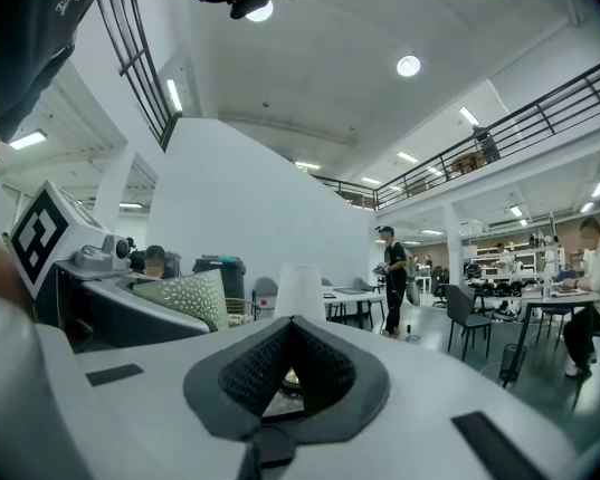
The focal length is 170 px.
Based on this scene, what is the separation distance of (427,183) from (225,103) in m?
6.560

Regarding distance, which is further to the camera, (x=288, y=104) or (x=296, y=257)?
(x=288, y=104)

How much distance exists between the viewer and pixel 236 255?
2.405 m

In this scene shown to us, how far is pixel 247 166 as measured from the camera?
103.39 inches

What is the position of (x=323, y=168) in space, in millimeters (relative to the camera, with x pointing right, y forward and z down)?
(1127, 7575, -3386)

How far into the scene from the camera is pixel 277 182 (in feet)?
9.037

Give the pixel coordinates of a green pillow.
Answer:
[188,298]

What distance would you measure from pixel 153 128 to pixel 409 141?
7.453m

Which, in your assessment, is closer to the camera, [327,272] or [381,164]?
[327,272]

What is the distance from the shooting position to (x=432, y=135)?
4.566 meters

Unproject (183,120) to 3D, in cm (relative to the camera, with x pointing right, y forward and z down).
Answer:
(-219.3, 238.9, -229.1)

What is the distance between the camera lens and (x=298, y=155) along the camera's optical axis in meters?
6.875

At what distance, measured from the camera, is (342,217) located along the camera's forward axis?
10.097ft

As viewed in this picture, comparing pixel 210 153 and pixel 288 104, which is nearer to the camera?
pixel 210 153

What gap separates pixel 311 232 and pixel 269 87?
456.4 cm

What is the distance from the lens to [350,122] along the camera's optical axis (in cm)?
502.0

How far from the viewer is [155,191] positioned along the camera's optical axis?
2.122 meters

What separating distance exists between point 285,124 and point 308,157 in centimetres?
197.4
